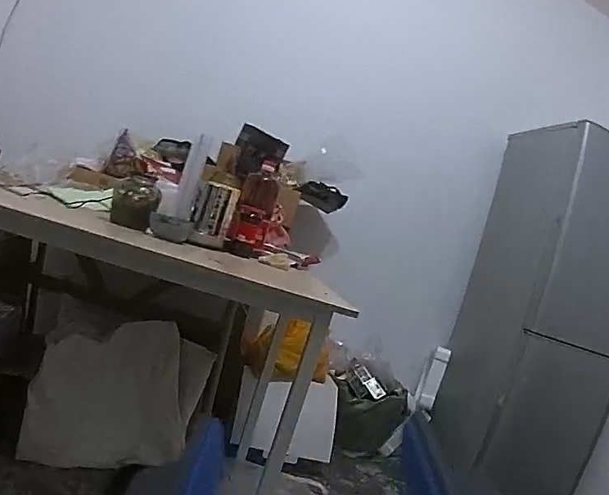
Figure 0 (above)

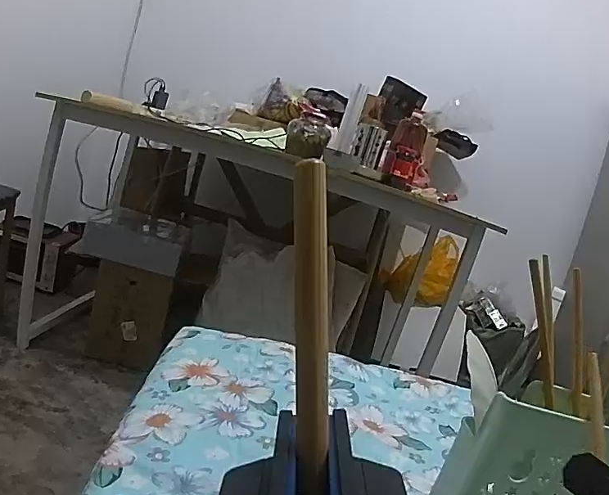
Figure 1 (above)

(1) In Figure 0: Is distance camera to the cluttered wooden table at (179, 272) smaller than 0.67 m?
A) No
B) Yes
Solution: A) No
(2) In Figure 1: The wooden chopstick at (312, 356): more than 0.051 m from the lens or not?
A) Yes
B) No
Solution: A) Yes
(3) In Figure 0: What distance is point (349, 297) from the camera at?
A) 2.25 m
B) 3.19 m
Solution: A) 2.25 m
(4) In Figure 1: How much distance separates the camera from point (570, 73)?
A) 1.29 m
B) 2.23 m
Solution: B) 2.23 m
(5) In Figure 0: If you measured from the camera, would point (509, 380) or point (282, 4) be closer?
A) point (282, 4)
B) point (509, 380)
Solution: B) point (509, 380)
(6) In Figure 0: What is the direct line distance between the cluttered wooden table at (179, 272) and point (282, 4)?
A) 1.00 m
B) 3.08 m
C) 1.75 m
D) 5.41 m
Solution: C) 1.75 m
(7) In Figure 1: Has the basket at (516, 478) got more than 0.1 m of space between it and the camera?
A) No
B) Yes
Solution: B) Yes
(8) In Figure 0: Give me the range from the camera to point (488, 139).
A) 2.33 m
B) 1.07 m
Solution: A) 2.33 m
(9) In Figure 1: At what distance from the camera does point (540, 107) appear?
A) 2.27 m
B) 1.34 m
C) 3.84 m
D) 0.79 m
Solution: A) 2.27 m
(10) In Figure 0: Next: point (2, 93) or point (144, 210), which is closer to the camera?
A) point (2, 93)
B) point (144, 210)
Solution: B) point (144, 210)
